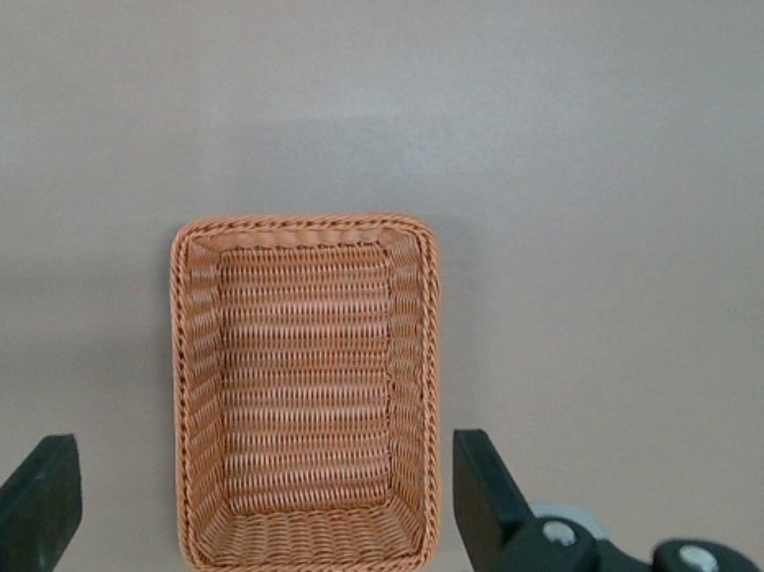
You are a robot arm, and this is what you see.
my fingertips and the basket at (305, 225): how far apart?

43.5 cm

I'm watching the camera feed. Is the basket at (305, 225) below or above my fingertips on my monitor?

above

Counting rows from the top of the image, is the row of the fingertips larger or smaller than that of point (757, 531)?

smaller

